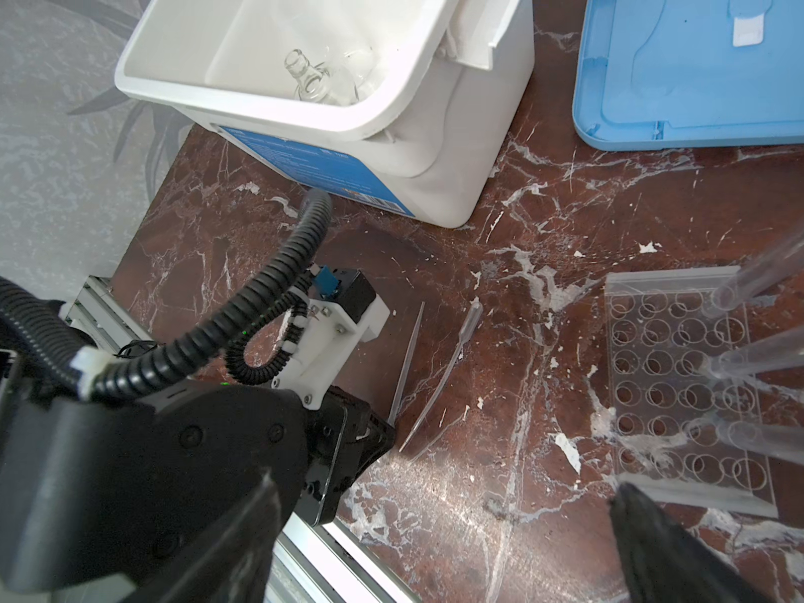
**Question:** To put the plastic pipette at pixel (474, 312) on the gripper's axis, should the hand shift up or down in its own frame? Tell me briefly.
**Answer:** Go down.

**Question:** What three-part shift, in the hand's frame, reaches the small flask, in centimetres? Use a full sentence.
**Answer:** Using the gripper's own axes, the move from the fingertips to the small flask is 12.0 centimeters left, 12.1 centimeters up and 37.9 centimeters forward.

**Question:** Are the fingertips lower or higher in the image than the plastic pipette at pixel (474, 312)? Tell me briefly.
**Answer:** The fingertips are lower in the image.

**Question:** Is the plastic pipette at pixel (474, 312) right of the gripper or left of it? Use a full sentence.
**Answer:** With respect to the fingers, the plastic pipette at pixel (474, 312) is located on the right.

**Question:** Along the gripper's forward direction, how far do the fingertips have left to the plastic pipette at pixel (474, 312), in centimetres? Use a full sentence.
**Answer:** The approach-axis offset between the TCP and the plastic pipette at pixel (474, 312) is 20.6 centimeters.

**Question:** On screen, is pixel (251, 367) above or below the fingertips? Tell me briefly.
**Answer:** Pixel (251, 367) appears above the fingertips in the photo.

